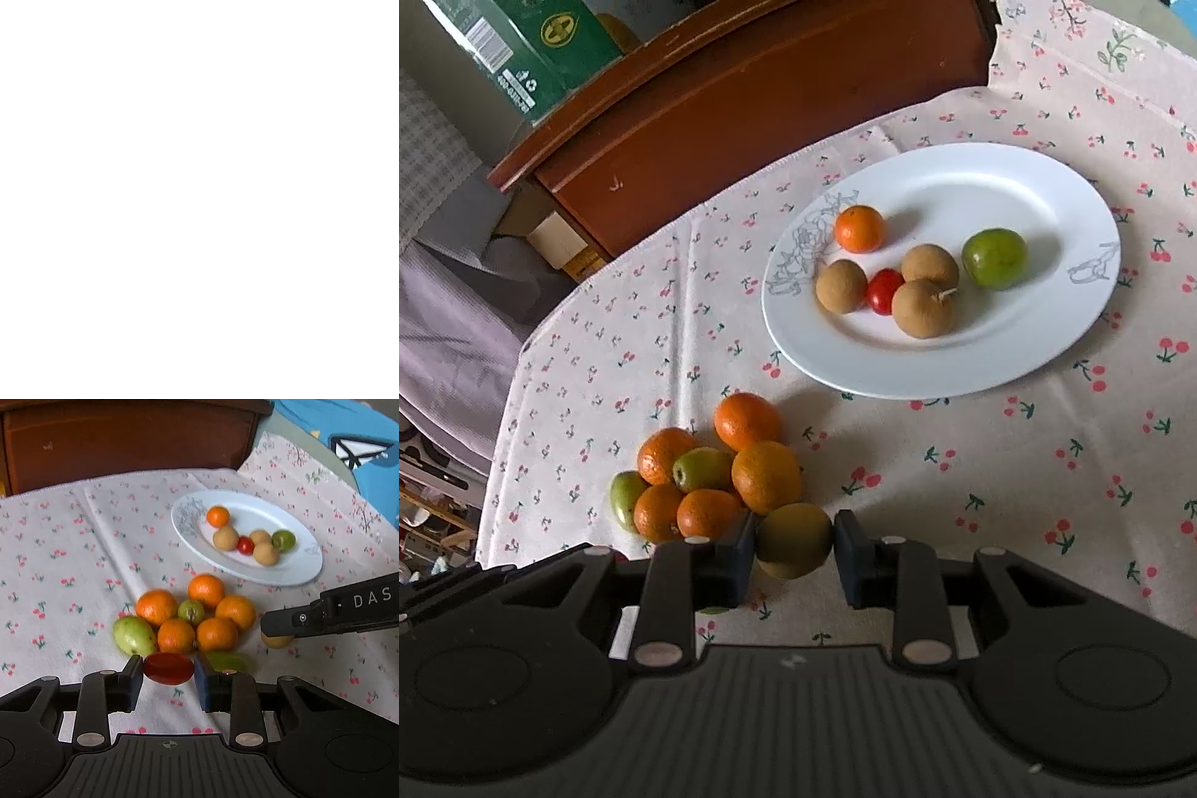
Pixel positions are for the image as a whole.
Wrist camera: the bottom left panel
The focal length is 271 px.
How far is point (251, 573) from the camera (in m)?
0.27
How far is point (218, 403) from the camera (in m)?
0.36
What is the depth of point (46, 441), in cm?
30.8
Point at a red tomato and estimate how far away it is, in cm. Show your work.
Position in the image: (168, 668)
Endpoints: (166, 685), (169, 653)
Size in the image = sqrt((169 - 166)**2 + (685 - 653)**2) = 32 px
Real size ~ 1.9 cm
Distance = focal length * real size / size in the image = 271 * 1.9 / 32 = 16.1 cm
